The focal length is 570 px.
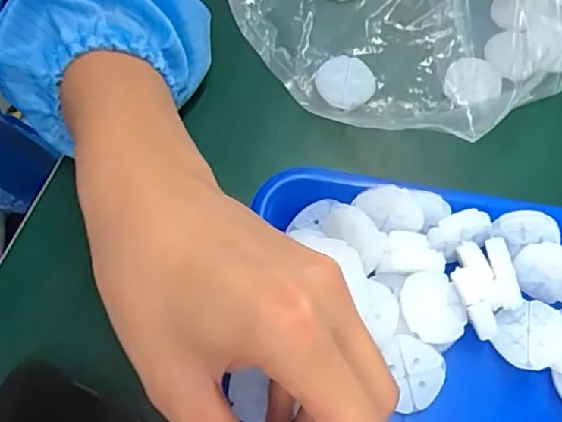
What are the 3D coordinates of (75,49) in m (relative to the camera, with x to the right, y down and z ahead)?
(-0.101, -0.079, 0.283)

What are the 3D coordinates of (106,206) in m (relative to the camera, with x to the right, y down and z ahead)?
(-0.069, -0.002, 0.230)

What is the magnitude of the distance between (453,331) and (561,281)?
6.4 centimetres

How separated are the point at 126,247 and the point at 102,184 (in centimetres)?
3.3

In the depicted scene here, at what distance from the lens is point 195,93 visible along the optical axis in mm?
365

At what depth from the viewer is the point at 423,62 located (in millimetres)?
374

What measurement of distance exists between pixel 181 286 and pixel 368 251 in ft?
0.38

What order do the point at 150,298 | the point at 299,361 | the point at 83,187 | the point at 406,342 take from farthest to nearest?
the point at 406,342, the point at 83,187, the point at 150,298, the point at 299,361

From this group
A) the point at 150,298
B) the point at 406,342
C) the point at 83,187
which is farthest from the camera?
the point at 406,342

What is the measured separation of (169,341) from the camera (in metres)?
0.20

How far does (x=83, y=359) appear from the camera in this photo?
31.0 centimetres

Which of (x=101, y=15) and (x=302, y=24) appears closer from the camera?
(x=101, y=15)

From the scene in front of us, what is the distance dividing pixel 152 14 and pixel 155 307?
0.18 metres

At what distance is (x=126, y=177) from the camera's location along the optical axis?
23.0 centimetres

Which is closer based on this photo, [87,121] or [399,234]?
[87,121]

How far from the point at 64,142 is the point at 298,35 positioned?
164mm

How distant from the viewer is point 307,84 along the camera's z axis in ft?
1.19

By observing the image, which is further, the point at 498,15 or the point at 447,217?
the point at 498,15

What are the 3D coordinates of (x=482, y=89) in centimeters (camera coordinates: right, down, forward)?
(13.0, -7.8, 36.1)

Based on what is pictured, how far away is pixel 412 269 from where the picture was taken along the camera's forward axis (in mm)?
282

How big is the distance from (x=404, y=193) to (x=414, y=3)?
183 mm

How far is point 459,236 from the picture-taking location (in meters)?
0.29

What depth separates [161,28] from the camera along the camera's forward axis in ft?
1.02
